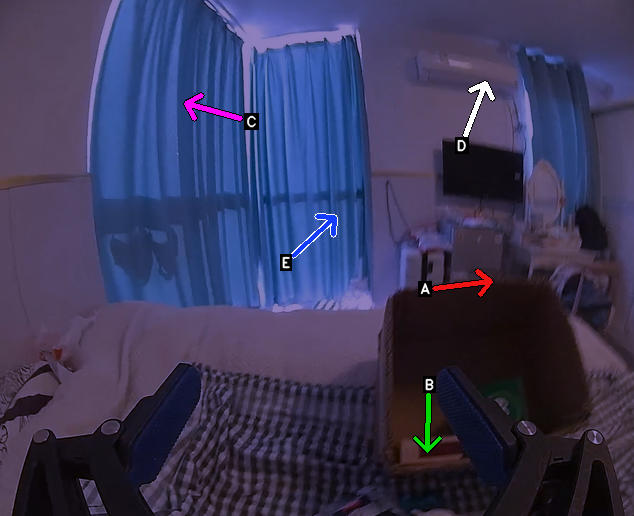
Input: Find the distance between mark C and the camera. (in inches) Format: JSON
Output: {"result_in": 47.7}
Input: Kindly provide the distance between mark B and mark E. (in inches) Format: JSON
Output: {"result_in": 81.5}
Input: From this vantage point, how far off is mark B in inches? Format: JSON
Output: {"result_in": 9.7}
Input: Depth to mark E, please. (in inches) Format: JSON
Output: {"result_in": 88.5}
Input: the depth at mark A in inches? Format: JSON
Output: {"result_in": 12.9}
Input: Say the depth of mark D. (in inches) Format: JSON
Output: {"result_in": 64.9}
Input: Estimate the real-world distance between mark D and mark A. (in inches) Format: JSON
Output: {"result_in": 86.9}
